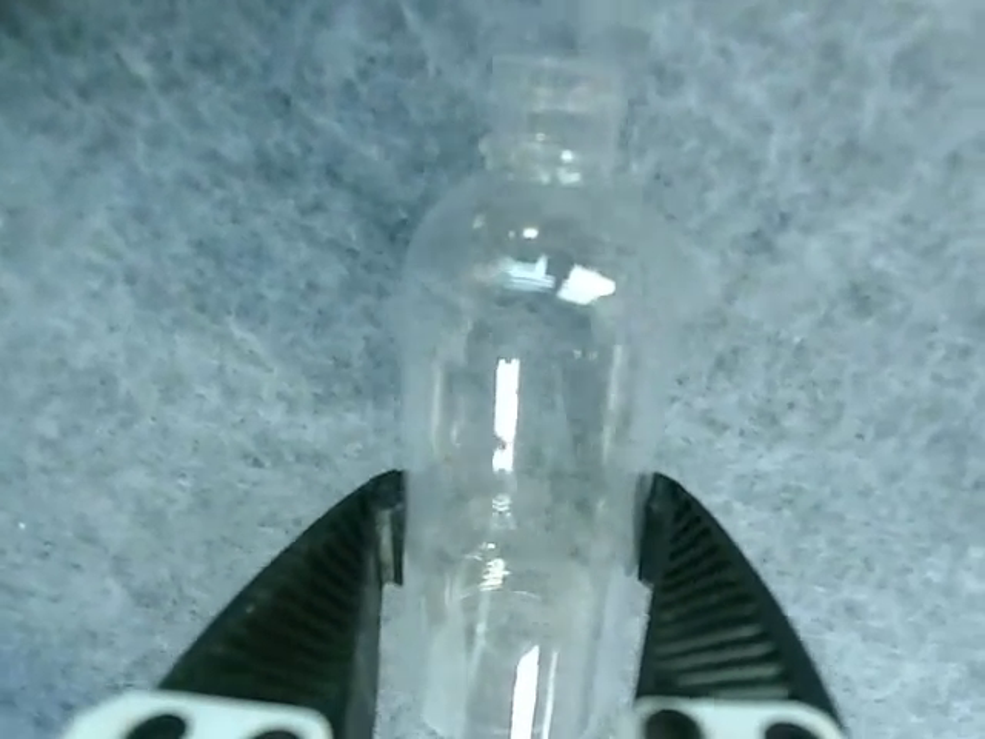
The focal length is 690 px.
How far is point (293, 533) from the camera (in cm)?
15.1
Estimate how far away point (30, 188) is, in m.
0.120
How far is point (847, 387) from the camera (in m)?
0.126
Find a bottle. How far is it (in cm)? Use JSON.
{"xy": [545, 284], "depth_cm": 11.4}
